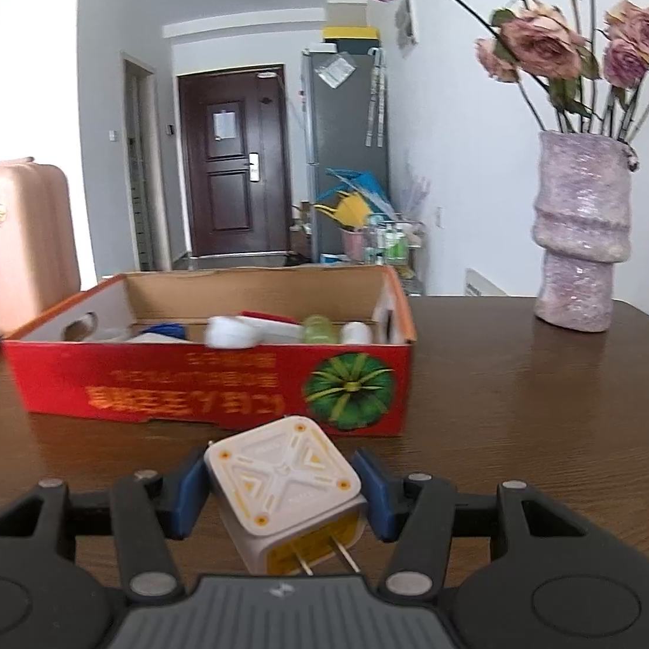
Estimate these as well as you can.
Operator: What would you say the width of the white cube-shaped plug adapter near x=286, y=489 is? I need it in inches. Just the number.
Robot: 1.5
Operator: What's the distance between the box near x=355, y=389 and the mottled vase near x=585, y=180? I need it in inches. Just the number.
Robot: 14.7
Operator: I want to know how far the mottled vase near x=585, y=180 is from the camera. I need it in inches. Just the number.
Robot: 14.6
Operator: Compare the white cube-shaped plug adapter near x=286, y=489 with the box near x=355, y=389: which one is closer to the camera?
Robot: white cube-shaped plug adapter
